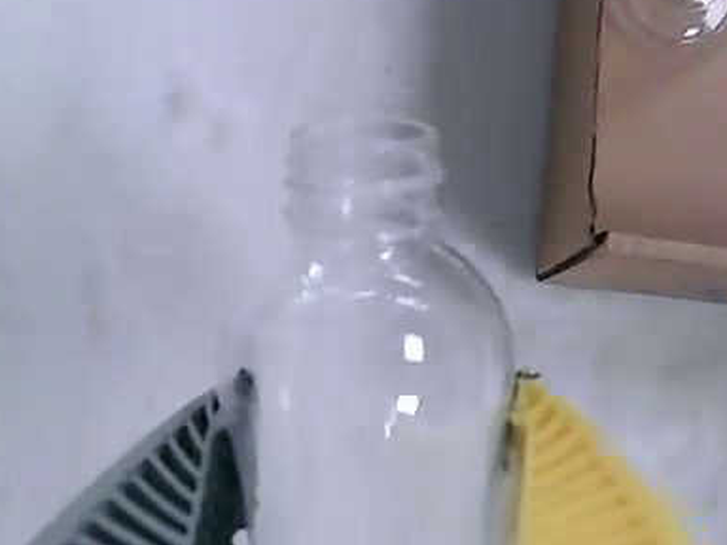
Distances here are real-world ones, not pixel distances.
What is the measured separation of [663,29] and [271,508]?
171 mm

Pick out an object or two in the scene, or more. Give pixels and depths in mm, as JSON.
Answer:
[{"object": "cardboard box", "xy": [576, 46], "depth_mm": 209}, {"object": "uncapped bottle", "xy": [366, 294], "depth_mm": 119}]

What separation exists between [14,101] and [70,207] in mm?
33

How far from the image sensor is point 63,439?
0.694 feet

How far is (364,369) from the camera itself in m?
0.116

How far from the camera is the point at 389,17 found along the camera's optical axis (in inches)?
8.97

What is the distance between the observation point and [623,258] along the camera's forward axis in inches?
6.92

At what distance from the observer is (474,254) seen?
0.716ft

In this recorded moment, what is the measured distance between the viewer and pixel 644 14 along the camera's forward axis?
226 mm

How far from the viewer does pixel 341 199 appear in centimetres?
11.7

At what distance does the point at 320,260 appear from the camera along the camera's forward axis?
0.119 m

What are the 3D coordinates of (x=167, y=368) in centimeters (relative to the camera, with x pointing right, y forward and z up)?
(-4.9, 21.4, -2.4)

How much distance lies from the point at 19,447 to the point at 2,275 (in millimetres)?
44

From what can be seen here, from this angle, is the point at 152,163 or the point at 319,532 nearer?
the point at 319,532

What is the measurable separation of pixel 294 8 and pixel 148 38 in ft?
0.130

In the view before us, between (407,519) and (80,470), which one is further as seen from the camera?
(80,470)

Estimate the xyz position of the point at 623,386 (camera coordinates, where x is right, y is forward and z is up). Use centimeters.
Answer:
(6.5, 21.4, -2.9)
